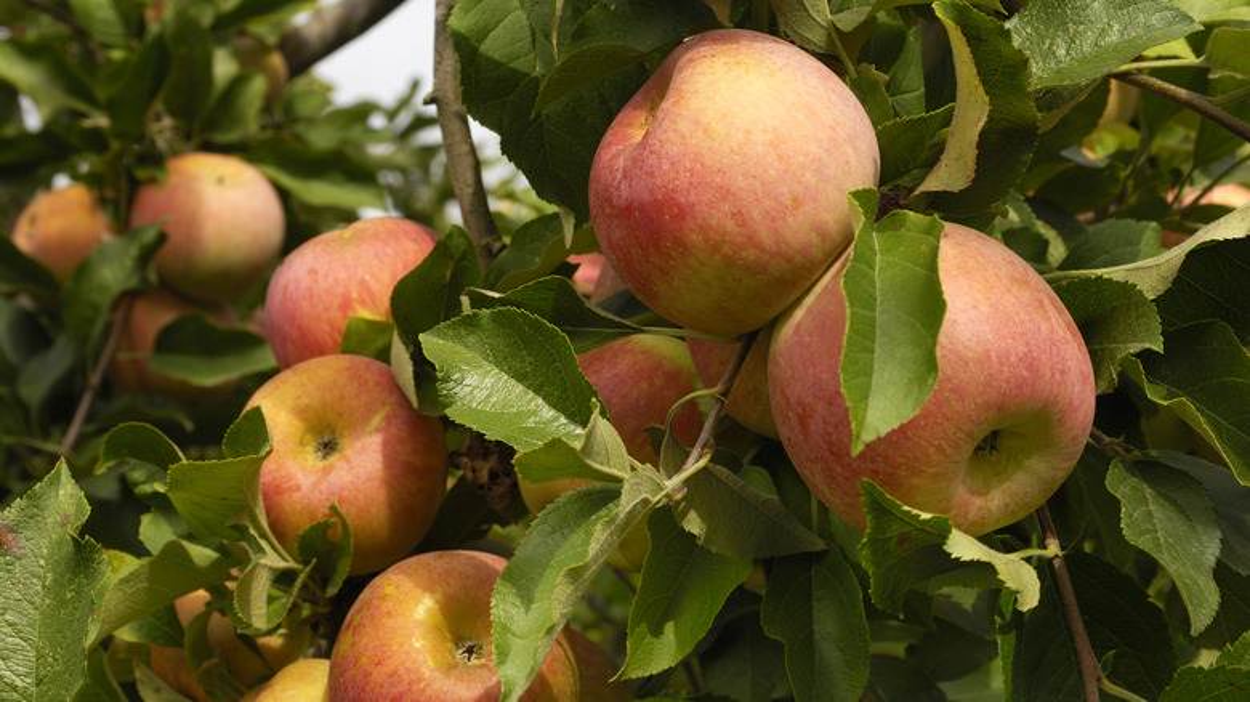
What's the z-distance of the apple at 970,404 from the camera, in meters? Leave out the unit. 0.408
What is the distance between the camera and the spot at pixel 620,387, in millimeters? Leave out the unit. 516
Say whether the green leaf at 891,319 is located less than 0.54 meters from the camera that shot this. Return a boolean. true
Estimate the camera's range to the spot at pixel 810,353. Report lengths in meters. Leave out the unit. 0.419
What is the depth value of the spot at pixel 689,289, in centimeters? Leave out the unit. 43.7
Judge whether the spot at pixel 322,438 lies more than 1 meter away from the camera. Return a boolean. false
